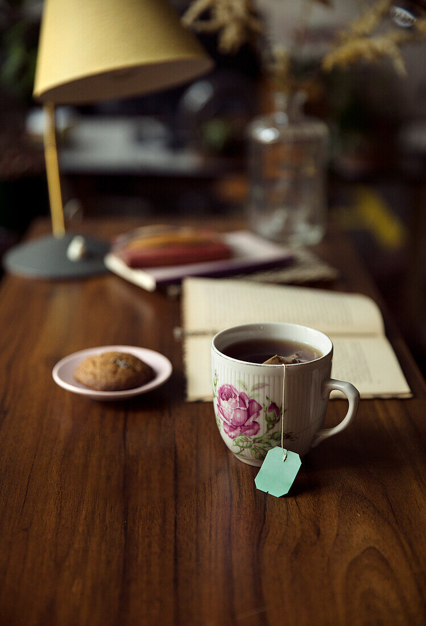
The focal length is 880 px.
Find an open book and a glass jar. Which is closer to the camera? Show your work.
Open book: at (294, 308), depth ≈ 86.6 cm
Glass jar: at (288, 173), depth ≈ 130.6 cm
Compare the depths: 86.6 < 130.6
Closer to the camera: open book
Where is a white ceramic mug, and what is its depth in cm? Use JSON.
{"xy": [265, 394], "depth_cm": 61.0}
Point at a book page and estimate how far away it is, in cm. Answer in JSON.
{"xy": [347, 367], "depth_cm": 76.5}
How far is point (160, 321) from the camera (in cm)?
88.7
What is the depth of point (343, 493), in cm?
61.3
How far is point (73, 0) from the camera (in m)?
0.834
